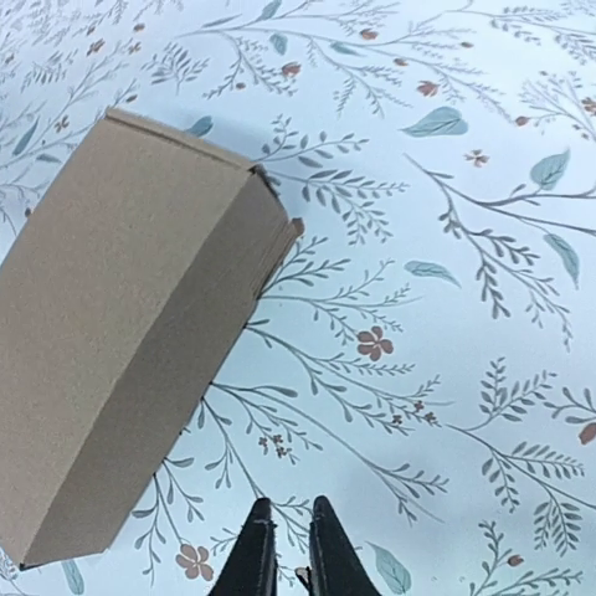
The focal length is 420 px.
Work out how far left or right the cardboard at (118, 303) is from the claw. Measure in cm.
left: 5.8 cm
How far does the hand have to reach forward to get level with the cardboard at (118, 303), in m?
approximately 0.062 m
